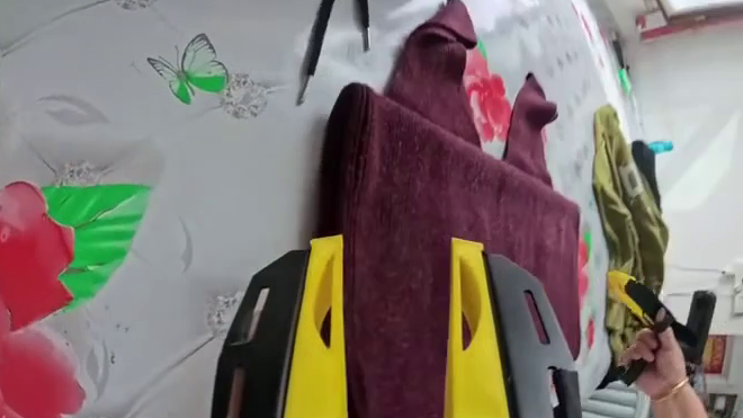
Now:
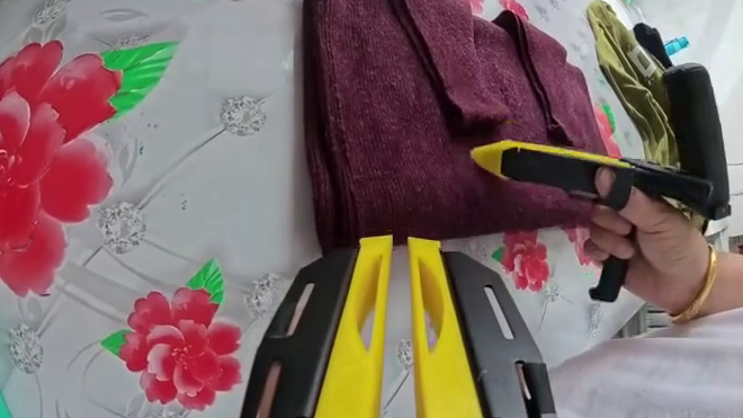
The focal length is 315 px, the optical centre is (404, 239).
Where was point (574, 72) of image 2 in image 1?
[572, 213]
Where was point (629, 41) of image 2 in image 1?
[625, 156]
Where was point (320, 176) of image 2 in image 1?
hidden
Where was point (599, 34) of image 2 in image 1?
[600, 146]
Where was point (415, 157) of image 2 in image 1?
[417, 376]
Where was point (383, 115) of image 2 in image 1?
[394, 332]
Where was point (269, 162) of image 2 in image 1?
hidden
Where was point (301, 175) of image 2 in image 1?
hidden
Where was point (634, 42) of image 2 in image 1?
[629, 157]
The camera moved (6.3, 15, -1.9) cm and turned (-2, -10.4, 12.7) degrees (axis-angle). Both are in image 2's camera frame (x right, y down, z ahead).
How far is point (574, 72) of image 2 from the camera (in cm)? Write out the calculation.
Same point in image 1: (572, 213)
Lens distortion: too large to triangulate
Depth by eye ≈ 44.7 cm
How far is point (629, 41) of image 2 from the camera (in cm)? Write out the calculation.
Same point in image 1: (625, 156)
Lens distortion: too large to triangulate
Depth by eye ≈ 68.7 cm
